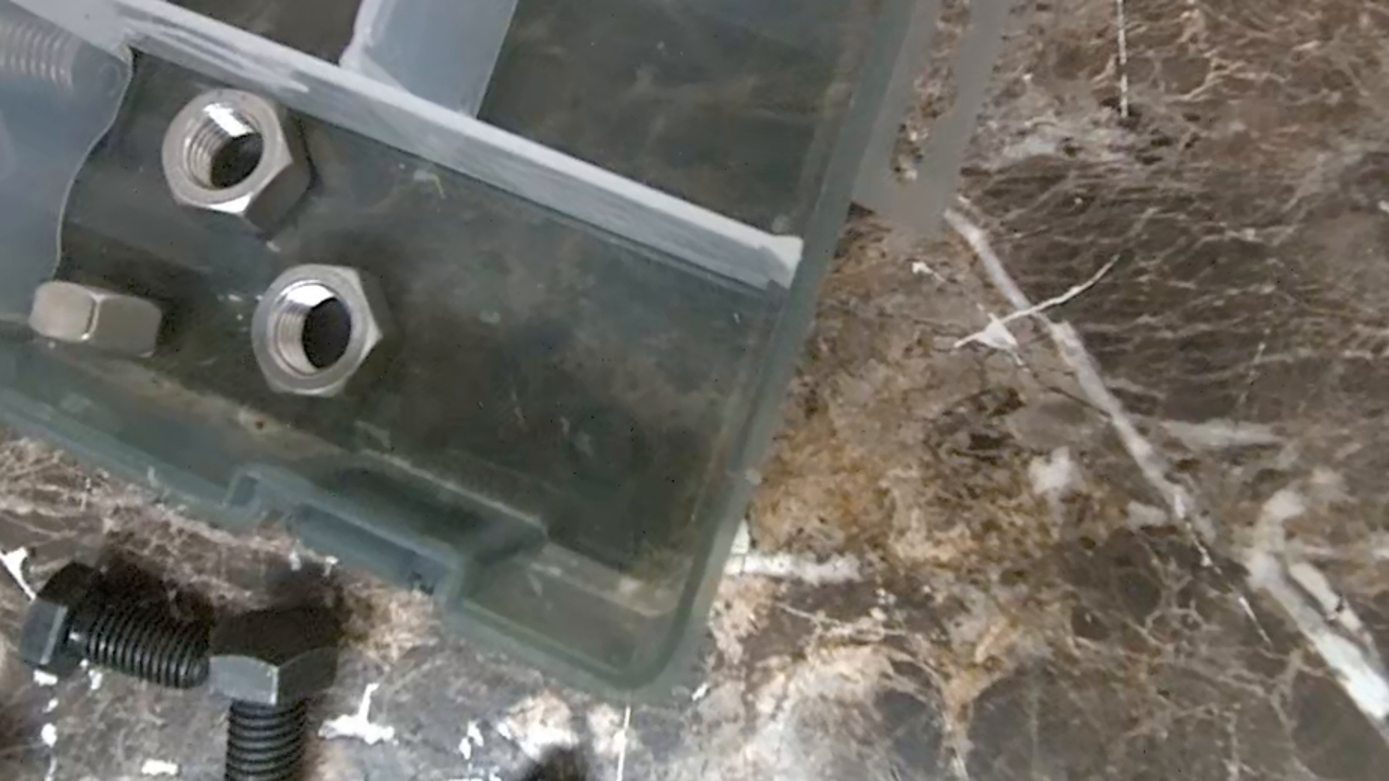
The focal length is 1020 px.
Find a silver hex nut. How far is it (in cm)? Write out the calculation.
Position in the image: (230, 134)
Edges: (168, 131), (310, 180)
Size in pixels = sqrt((310 - 168)^2 + (180 - 131)^2) = 150 px
Real size: about 2.9 cm
Depth = focal length * real size / size in pixels = 1020 * 2.9 / 150 = 19.7 cm
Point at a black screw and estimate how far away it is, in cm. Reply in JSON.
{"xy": [80, 629], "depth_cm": 19.1}
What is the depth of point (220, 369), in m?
0.21
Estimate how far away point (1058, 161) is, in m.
0.20
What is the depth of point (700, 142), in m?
0.20
